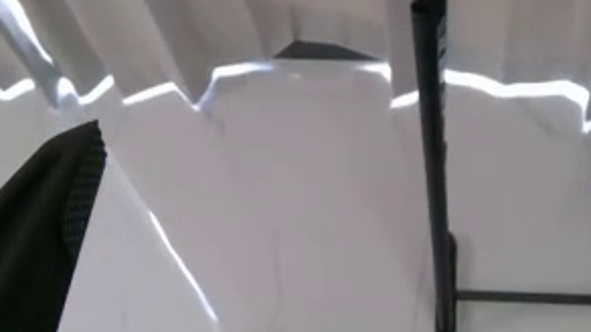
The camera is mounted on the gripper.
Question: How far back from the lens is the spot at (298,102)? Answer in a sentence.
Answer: The spot at (298,102) sits 1.60 m from the camera.

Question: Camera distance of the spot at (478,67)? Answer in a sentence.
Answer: The spot at (478,67) has a depth from the camera of 1.56 m.

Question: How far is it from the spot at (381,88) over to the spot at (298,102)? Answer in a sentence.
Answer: The direct distance between the spot at (381,88) and the spot at (298,102) works out to 0.20 m.

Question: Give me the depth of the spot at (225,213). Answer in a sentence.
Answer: Looking through the camera, the spot at (225,213) is about 1.43 m away.

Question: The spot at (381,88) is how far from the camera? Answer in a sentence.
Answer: The spot at (381,88) has a depth from the camera of 1.59 m.

